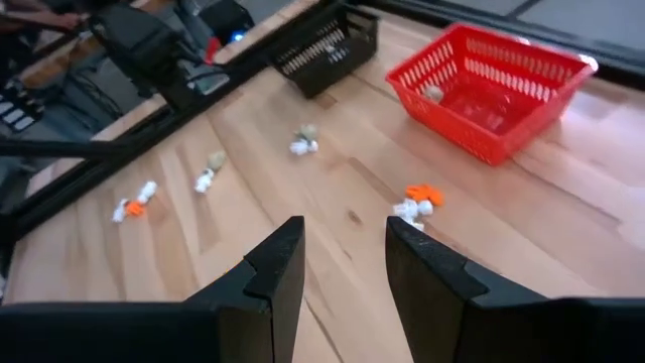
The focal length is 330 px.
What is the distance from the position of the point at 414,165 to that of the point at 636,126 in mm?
188

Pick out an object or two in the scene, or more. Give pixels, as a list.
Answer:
- black mesh basket (328, 45)

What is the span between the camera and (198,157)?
1.633 feet

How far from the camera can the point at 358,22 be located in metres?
0.499

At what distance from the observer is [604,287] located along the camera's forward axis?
0.728ft

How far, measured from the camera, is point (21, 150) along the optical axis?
0.479 meters

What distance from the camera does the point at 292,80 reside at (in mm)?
445

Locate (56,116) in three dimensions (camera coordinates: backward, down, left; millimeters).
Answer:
(-1622, -318, 1315)

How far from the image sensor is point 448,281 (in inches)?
2.60

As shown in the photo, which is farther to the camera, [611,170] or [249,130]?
[249,130]

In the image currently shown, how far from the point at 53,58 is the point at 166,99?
1.345 meters

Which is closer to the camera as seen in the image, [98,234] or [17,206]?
[98,234]

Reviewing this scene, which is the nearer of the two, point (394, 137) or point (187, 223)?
point (394, 137)

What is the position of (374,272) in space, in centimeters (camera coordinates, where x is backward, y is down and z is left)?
(-28.7, 8.1, -4.8)

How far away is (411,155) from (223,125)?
12.36 inches

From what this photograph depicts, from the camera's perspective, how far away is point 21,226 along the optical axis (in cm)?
54.0

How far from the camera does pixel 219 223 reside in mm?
395

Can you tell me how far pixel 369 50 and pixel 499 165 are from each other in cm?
26.0
